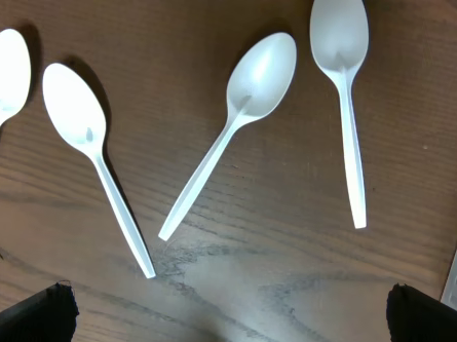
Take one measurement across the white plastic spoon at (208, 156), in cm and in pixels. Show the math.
Real size ≈ 16.3 cm
Endpoints: (160, 230), (289, 36)
Apparent size = √((289 − 160)² + (230 − 36)²) = 233 px
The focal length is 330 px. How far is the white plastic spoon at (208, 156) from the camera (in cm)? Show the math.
Depth = focal length × real size / apparent size = 330 × 16.3 / 233 = 23.1 cm
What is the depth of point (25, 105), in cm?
24.4
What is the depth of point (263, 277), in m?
0.255
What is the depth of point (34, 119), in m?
0.246
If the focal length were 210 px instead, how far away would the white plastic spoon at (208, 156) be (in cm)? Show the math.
Depth = focal length × real size / apparent size = 210 × 16.3 / 233 = 14.7 cm
